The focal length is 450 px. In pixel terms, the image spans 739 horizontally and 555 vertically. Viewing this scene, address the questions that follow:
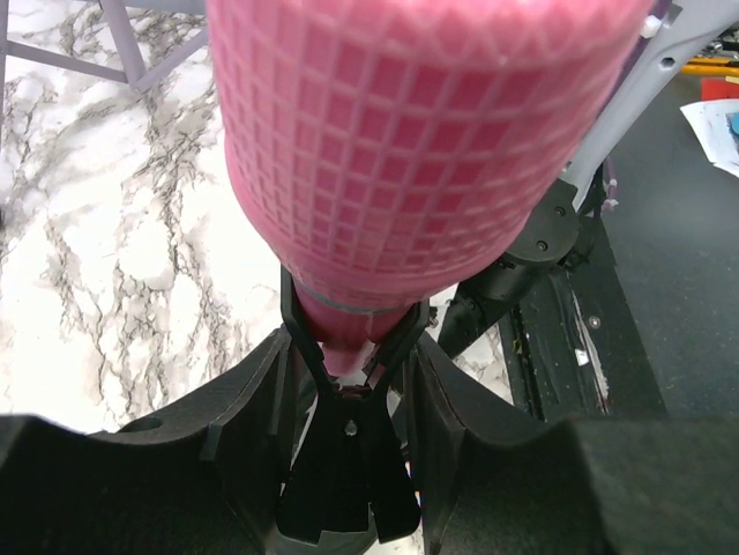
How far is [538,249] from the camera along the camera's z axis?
250 mm

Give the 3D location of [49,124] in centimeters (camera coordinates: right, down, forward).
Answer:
(-34.5, -16.9, 47.6)

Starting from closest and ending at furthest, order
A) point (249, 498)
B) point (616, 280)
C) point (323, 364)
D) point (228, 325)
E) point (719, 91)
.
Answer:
1. point (249, 498)
2. point (323, 364)
3. point (228, 325)
4. point (616, 280)
5. point (719, 91)

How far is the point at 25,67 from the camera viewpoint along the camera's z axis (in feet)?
1.678

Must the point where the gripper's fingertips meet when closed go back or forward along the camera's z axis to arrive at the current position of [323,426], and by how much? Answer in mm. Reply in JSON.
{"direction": "back", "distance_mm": 23}

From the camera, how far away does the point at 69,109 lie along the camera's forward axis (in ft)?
1.610

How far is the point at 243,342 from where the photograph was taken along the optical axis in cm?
38.9

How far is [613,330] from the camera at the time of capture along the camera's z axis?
0.452m

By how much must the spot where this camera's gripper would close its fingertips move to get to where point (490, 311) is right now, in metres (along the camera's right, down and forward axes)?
(0.086, 0.000, 0.156)

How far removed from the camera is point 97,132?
480mm

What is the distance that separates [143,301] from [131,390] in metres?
0.079

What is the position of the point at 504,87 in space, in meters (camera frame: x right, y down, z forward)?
(0.013, -0.019, 0.045)

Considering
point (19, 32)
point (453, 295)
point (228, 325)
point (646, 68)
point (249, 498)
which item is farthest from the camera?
point (19, 32)

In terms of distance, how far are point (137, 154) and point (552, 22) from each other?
0.519 metres

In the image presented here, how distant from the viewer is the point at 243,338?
1.283 feet

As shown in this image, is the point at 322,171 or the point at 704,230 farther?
the point at 704,230

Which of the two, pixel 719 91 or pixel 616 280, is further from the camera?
pixel 719 91

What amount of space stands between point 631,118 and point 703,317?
1.145 ft

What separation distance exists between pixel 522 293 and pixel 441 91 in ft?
0.837

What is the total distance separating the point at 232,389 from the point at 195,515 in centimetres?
3.4

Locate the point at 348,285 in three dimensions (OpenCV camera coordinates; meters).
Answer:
(-0.004, 0.000, 0.075)

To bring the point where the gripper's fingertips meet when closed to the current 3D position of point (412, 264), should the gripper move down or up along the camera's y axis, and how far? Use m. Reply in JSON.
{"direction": "up", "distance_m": 0.022}

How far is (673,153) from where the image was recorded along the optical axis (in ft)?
1.989

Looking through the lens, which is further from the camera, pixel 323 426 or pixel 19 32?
pixel 19 32

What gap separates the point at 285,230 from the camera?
69 millimetres

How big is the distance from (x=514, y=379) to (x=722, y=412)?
20.5 centimetres

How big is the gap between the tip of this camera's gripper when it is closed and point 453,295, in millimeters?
172
